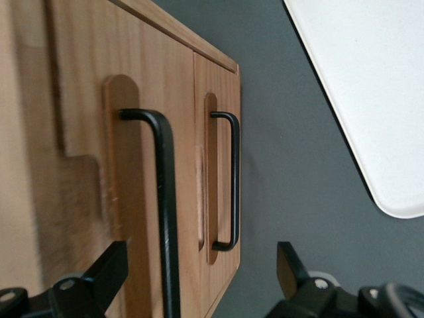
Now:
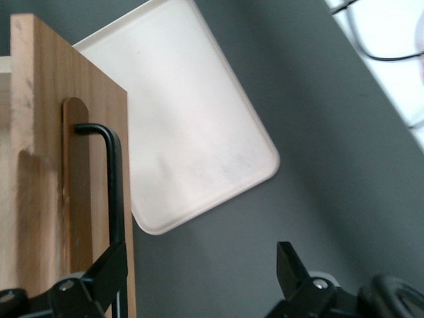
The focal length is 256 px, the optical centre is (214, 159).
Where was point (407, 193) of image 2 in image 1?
out of view
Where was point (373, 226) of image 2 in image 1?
out of view
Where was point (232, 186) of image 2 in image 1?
out of view
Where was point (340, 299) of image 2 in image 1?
on the gripper
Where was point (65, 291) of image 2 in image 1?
on the gripper
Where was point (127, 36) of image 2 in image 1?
out of view
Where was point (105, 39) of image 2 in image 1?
out of view
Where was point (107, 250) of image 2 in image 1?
on the gripper
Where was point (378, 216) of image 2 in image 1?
out of view
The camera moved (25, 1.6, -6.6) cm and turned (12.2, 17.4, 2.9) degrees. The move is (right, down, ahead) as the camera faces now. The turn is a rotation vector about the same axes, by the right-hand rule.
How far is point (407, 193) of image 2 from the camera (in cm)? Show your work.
In image 1: out of view, so can't triangulate
Depth ≈ 41.6 cm
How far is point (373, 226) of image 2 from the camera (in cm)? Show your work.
In image 1: out of view, so can't triangulate
Depth ≈ 41.8 cm
